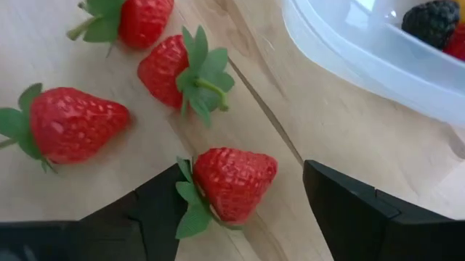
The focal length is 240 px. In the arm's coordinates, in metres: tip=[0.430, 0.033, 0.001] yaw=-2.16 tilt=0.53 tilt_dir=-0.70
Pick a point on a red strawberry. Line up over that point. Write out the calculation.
Red strawberry: pixel (235, 173)
Going straight down, the gripper lands at: (254, 170)
Error right in the image ≈ -0.010 m
Error up in the image ≈ -0.001 m
Image right, in the arm's axes = (cos(yaw), sin(yaw)) = (cos(-2.16), sin(-2.16)) = (-0.556, -0.831)
Image up, in the arm's axes = (-sin(yaw), cos(yaw)) = (0.831, -0.556)
Move = error right × image right + error up × image up = -0.010 × (-0.556, -0.831) + (-0.001) × (0.831, -0.556) = (0.005, 0.009) m
Goal = tip + move = (0.430, 0.033) + (0.005, 0.009) = (0.435, 0.042) m
Distance to move = √(0.005² + 0.009²) = 0.010 m
Lined up before the move (within 0.02 m)? 0.010 < 0.02, so yes
